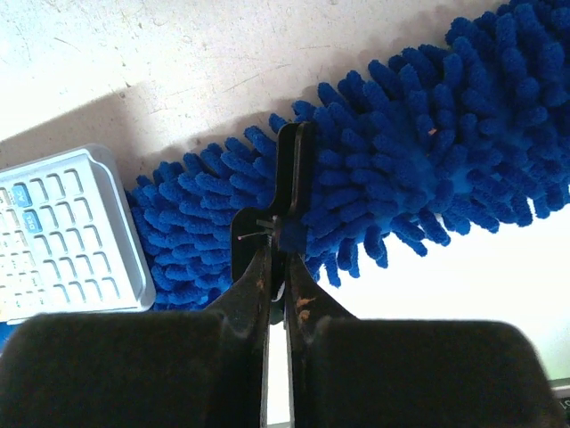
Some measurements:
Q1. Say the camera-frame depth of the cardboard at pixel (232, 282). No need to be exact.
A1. I can't find the cardboard in this picture.

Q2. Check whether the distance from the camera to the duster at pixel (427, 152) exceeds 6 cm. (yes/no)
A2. yes

